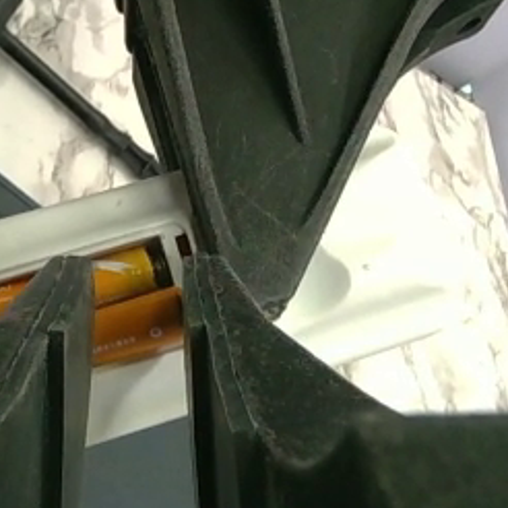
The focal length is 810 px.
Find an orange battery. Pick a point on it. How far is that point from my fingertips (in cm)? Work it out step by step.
Where the fingertips would meet: pixel (137, 275), depth ≈ 14.9 cm
Orange battery: pixel (139, 327), depth ≈ 15.4 cm
Ahead = object depth - fingertip depth = 15.4 - 14.9 = 0.5 cm
Right of the fingertips ≈ 0.0 cm
Down from the fingertips ≈ 1.1 cm
Straight-line distance = sqrt(ahead^2 + right^2 + down^2) = sqrt(0.5^2 + 0.0^2 + 1.1^2) = 1.2 cm
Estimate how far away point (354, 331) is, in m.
0.162
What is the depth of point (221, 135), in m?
0.160
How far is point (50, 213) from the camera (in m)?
0.165
